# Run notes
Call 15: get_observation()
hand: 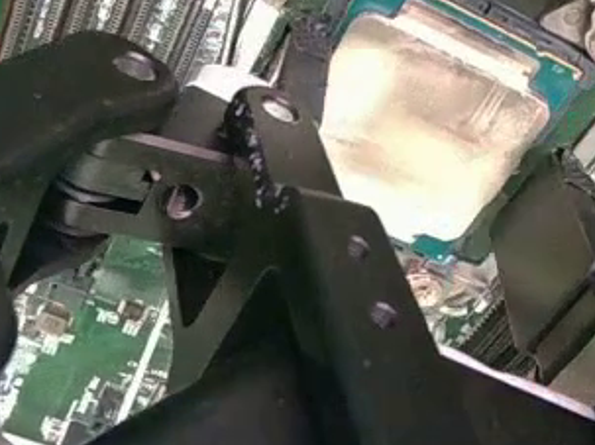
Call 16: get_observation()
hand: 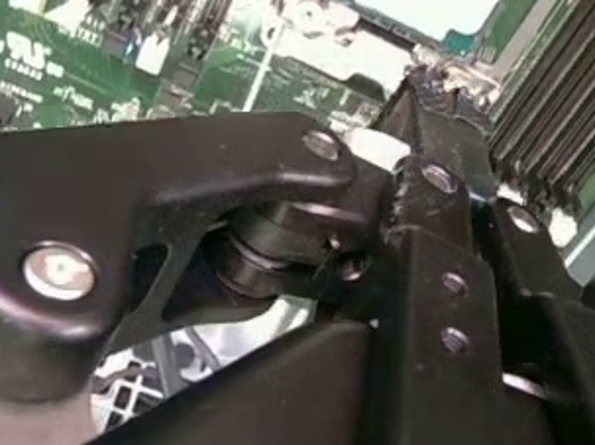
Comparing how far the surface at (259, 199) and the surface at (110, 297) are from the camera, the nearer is the surface at (110, 297).
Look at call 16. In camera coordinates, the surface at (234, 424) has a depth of 2.7 inches.
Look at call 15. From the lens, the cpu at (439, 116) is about 5.7 inches away.
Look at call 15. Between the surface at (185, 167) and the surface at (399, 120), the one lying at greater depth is the surface at (399, 120).
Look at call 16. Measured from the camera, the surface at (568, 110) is 9.0 inches away.
